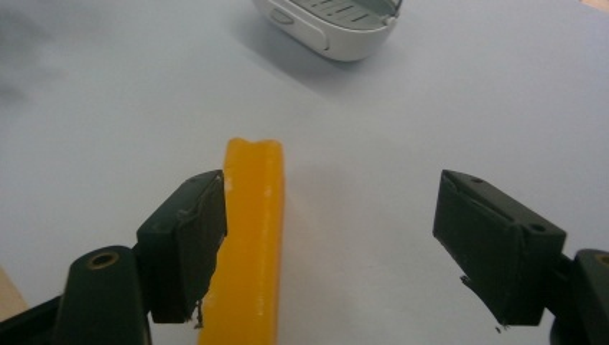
Q: quick q: the surface at (303, 285) farther from cam than the surface at (193, 130)?
A: nope
Q: Is the surface at (346, 32) at less than 40 centimeters from the camera?
A: yep
Q: What's the camera depth reading for the surface at (580, 204) in cm?
A: 21.8
Q: Next, the distance between the surface at (458, 112) and the surface at (289, 190). Report lengths in cm.
A: 15.2
Q: the depth at the surface at (82, 40) in cm?
A: 28.3
Q: Find the distance between the surface at (458, 112) and the camera. Report lengths in cm.
A: 25.1
Q: What's the z-distance of the surface at (289, 190) from the camera in cm?
A: 22.1
